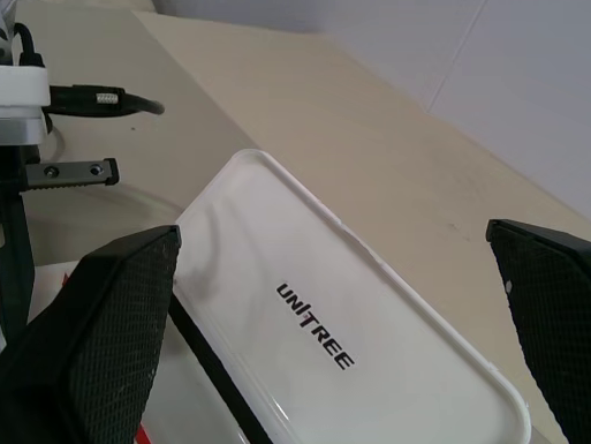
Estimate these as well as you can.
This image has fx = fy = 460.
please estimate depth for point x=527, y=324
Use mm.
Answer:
86 mm
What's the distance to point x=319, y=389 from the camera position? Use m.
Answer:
0.232 m
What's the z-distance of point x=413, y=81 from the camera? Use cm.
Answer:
78.0 cm
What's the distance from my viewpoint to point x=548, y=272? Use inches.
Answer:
3.1 in
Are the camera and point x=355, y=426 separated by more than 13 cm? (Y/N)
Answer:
Y
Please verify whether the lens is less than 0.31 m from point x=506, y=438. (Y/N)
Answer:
Y
